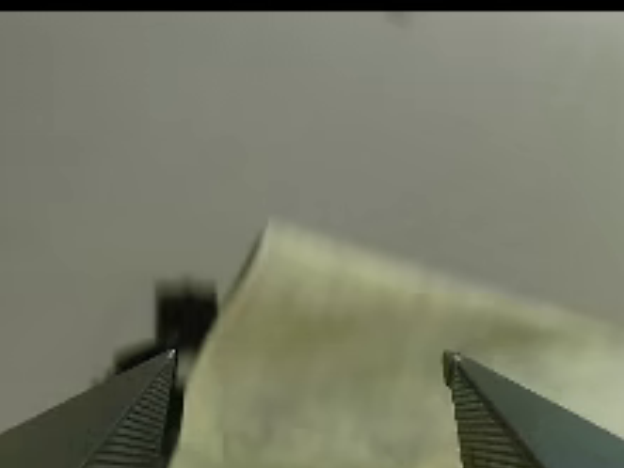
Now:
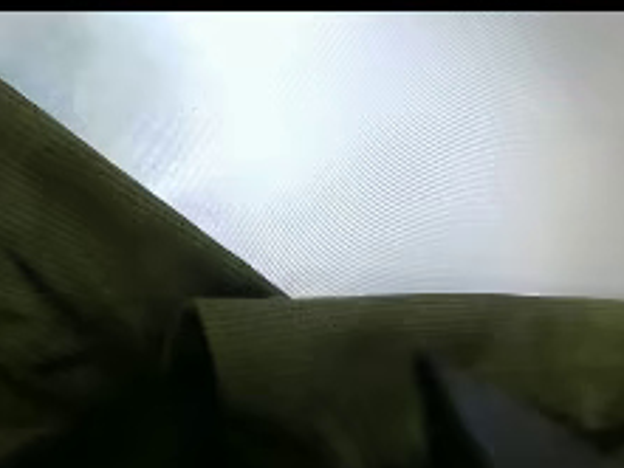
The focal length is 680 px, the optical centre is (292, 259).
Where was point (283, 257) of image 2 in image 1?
out of view
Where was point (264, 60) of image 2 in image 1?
out of view
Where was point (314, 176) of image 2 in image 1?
out of view
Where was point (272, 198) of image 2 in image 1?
out of view
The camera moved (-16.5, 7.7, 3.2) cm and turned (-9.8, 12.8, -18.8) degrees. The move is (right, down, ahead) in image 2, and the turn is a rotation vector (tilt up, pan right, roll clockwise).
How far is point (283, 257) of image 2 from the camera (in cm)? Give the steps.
In image 1: out of view, so can't triangulate
Estimated depth ≈ 19.1 cm
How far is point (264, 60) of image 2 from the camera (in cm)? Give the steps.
In image 1: out of view, so can't triangulate
Estimated depth ≈ 18.0 cm
